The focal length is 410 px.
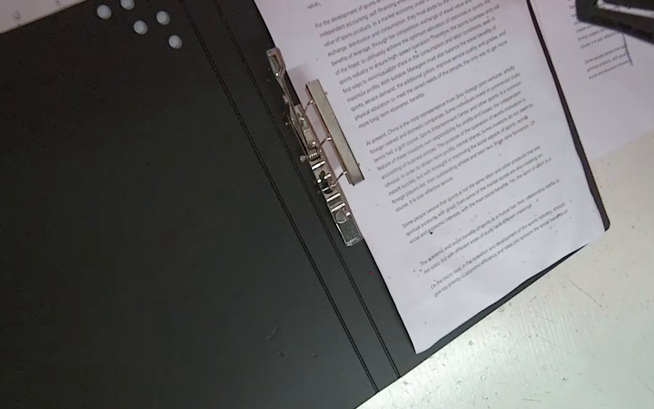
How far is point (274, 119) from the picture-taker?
29.7 centimetres

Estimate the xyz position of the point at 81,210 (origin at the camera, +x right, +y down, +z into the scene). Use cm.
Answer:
(-15.1, 0.6, 26.6)

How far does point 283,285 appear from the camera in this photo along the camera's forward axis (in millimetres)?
289

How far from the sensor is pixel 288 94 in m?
0.289

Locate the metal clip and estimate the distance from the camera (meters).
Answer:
[315, 144], 0.297 meters

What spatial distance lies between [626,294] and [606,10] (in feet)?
0.752

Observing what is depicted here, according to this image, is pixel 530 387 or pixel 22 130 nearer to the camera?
pixel 22 130

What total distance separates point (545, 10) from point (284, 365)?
345 mm

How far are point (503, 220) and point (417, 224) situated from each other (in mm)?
78

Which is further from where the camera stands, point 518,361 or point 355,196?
point 518,361

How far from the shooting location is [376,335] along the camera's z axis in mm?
301

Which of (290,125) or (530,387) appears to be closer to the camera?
(290,125)

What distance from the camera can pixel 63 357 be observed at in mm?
257

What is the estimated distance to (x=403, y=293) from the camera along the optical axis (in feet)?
1.011

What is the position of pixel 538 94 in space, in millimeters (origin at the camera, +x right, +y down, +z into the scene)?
(180, -86, 347)

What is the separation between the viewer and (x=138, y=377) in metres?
0.264

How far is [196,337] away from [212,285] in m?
0.034

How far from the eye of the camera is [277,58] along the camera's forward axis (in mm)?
287
